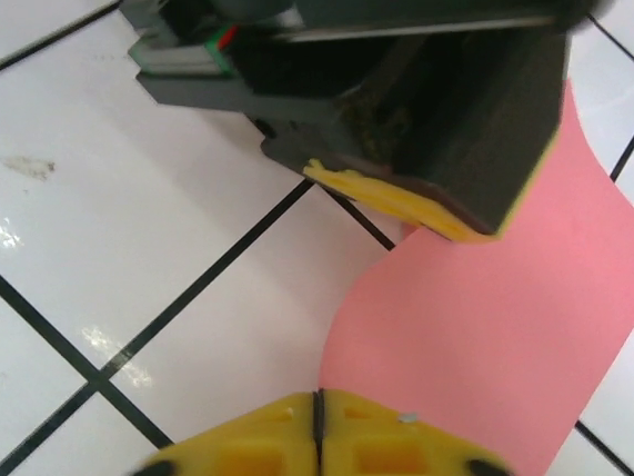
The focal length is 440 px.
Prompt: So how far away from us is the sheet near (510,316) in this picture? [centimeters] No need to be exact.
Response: 16 centimeters.

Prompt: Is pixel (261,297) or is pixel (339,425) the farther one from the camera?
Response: Pixel (261,297).

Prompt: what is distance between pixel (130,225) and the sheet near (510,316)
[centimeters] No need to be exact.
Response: 13 centimeters.

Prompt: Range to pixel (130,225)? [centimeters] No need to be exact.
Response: 14 centimeters.

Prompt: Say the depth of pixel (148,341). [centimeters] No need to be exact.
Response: 13 centimeters.

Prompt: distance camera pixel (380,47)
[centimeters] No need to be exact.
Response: 7 centimeters.

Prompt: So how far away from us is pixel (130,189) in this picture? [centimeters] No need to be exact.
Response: 14 centimeters.

